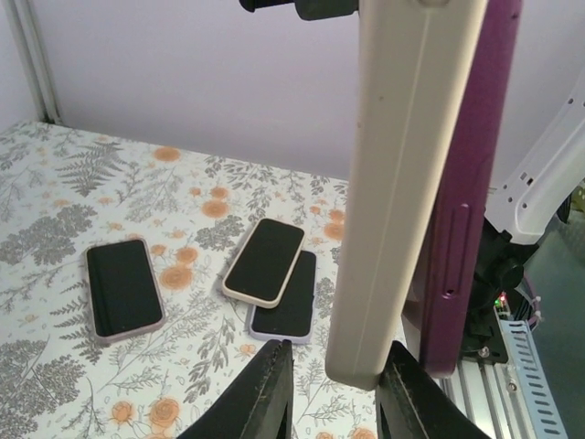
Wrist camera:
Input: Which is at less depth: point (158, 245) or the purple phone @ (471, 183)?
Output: the purple phone @ (471, 183)
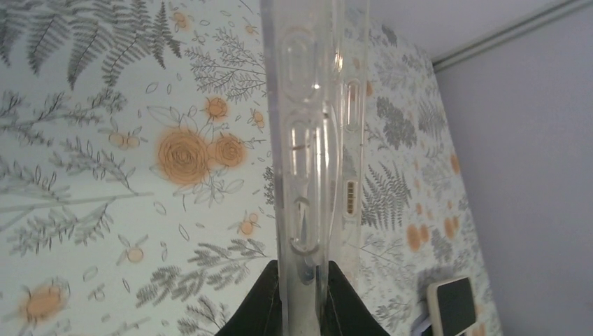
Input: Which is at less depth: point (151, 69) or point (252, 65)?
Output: point (151, 69)
